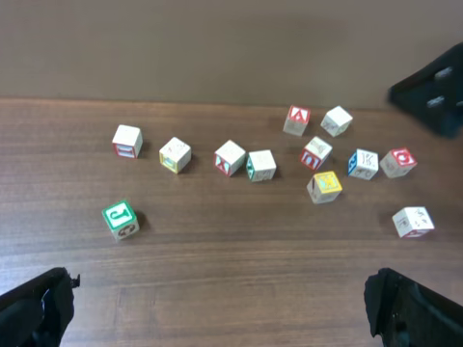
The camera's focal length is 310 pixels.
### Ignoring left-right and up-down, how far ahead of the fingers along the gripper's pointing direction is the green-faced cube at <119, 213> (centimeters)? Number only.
22.6

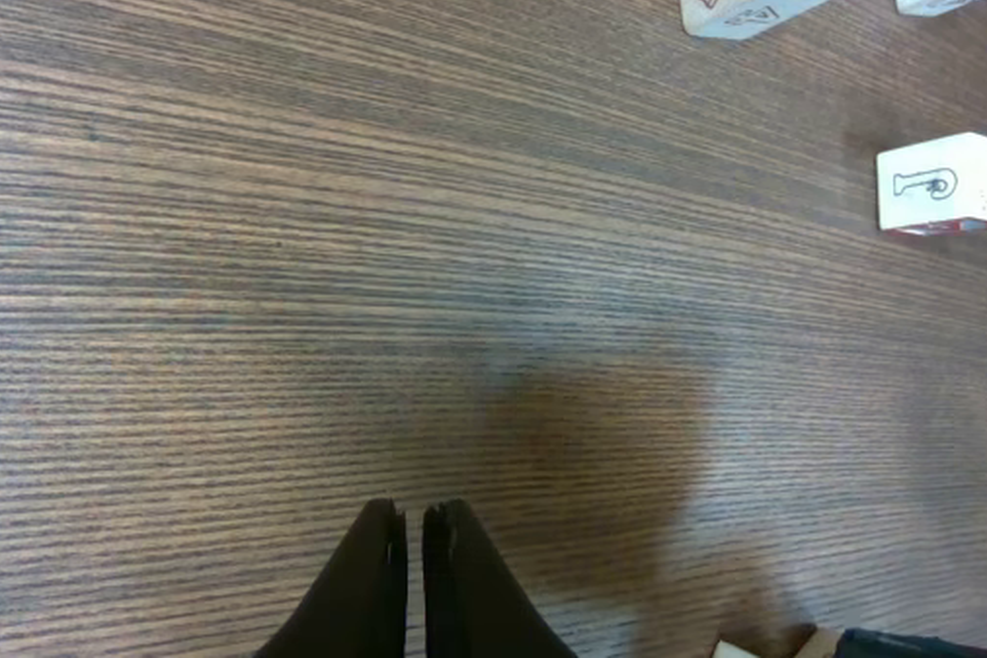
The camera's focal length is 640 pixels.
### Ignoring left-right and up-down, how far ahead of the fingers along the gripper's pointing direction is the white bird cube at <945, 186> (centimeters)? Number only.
14.8

